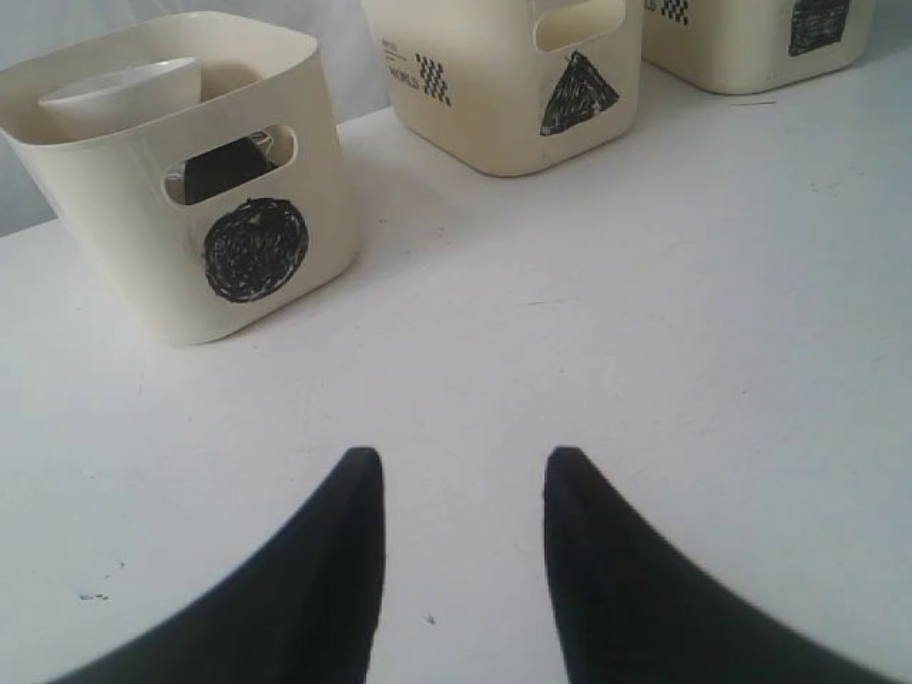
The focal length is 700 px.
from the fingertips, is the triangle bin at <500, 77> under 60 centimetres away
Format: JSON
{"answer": true}
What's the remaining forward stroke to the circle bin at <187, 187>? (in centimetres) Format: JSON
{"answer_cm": 28.7}
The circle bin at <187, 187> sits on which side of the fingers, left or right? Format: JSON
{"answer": "left"}
